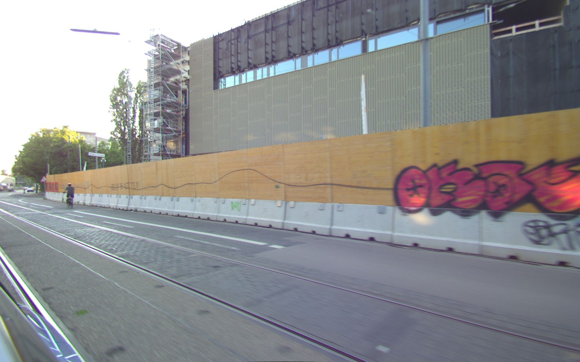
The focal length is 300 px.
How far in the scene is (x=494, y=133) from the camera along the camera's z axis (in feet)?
21.6

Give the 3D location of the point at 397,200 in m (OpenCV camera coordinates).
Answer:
(3.00, 0.54, 8.08)

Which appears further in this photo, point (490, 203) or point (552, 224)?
point (490, 203)

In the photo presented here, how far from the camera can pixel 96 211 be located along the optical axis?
20106mm

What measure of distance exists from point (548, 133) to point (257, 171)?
8568 mm

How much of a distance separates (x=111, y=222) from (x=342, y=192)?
10.3m

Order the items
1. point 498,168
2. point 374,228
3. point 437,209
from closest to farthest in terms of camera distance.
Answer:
point 498,168
point 437,209
point 374,228

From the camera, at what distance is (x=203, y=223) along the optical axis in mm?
13140

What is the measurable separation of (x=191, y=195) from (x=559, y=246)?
44.7ft

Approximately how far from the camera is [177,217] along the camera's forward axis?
15738 mm

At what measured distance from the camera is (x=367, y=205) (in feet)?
28.7

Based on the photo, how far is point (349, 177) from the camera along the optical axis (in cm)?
908

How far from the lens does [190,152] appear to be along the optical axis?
3838 centimetres

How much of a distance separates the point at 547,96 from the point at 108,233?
26130mm

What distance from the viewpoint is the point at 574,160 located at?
5.77m

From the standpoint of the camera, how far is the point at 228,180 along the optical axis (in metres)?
13.1

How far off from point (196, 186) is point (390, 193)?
9709 mm

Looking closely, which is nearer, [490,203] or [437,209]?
[490,203]

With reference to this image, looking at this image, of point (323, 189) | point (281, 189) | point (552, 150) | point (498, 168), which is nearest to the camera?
point (552, 150)

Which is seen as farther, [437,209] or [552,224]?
[437,209]

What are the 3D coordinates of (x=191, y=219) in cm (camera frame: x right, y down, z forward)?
(-459, 188, 1474)

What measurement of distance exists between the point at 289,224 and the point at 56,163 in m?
55.8

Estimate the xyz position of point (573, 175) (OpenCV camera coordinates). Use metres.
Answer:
(5.48, -0.09, 5.73)
